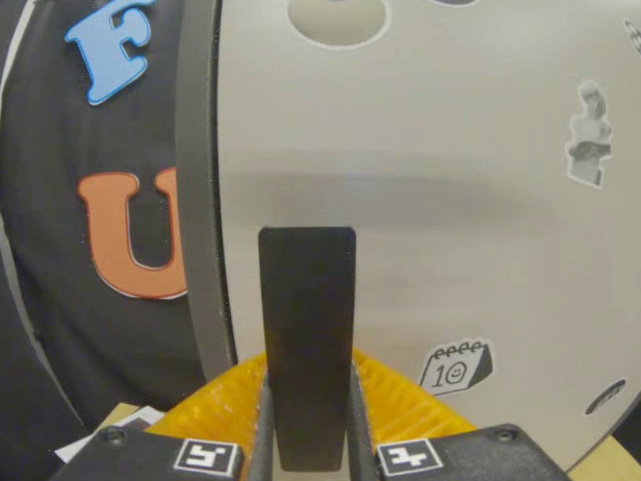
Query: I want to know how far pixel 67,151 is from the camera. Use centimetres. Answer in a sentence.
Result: In camera coordinates, pixel 67,151 has a depth of 59.1 cm.
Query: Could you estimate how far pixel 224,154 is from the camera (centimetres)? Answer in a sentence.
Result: The camera sees pixel 224,154 at a depth of 13.6 cm.
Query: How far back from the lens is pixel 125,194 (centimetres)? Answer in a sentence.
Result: The camera is separated from pixel 125,194 by 61.6 cm.
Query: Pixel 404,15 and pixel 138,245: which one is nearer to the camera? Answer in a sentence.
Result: Between pixel 138,245 and pixel 404,15, the nearer to the camera turns out to be pixel 404,15.
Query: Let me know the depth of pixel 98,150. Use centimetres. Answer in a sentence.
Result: Pixel 98,150 has a depth from the camera of 59.9 cm.
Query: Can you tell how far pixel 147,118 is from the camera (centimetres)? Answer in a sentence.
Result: The distance from the camera to pixel 147,118 comes out to 59.4 cm.
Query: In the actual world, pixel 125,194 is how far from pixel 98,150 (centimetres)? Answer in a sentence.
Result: The distance of pixel 125,194 from pixel 98,150 is about 13.7 cm.
